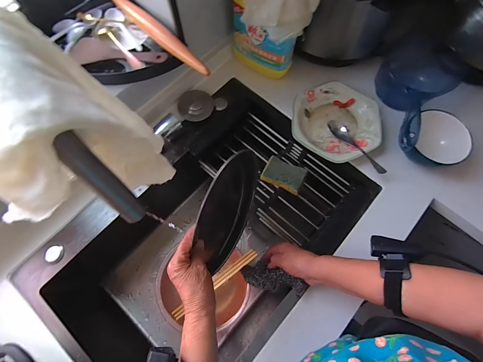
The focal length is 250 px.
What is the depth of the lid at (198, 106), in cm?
59.4
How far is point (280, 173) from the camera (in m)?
0.596
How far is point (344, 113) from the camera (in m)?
0.556
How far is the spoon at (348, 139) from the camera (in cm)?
55.0
